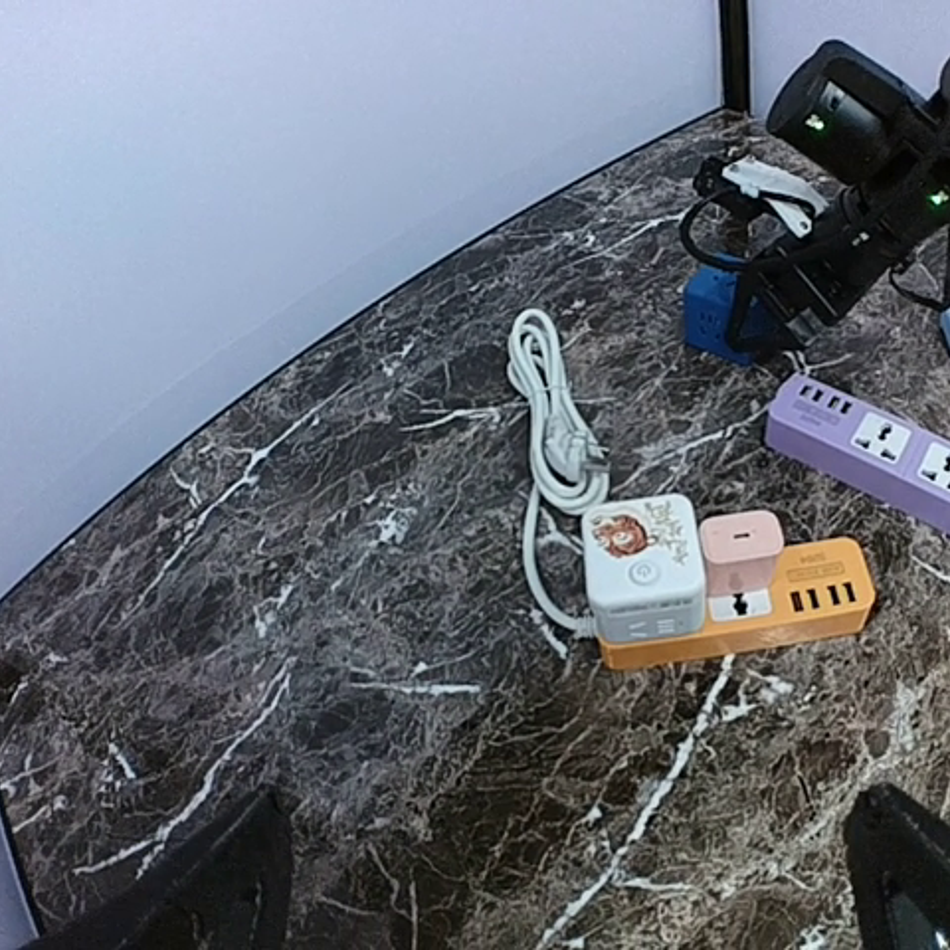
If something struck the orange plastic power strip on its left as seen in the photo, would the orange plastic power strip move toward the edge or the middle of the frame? The edge
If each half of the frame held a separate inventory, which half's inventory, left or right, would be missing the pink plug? Left
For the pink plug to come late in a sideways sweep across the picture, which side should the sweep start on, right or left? Left
